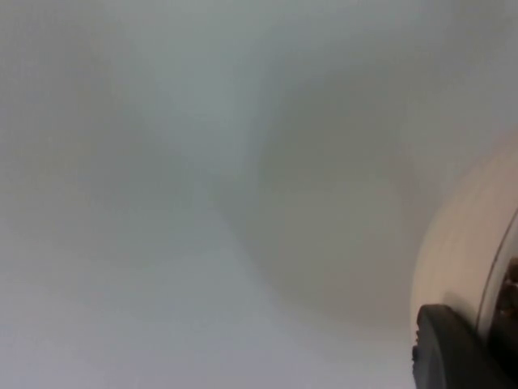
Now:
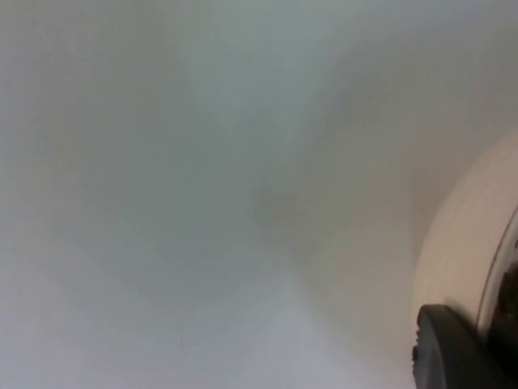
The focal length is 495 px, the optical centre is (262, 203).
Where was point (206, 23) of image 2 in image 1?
out of view
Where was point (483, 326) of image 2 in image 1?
on the gripper
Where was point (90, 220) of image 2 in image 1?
out of view
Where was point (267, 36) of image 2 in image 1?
out of view
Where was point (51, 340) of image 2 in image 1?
out of view
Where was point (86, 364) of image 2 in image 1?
out of view
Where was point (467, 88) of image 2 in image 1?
out of view
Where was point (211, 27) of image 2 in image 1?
out of view
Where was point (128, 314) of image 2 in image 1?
out of view
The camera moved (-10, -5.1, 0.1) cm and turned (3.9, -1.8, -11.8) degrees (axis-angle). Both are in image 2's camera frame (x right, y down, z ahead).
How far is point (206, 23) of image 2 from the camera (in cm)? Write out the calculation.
In image 1: out of view, so can't triangulate
Depth ~ 16.7 cm
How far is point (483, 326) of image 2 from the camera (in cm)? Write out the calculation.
In image 1: it moves with the camera, so can't triangulate
Depth ~ 10.6 cm
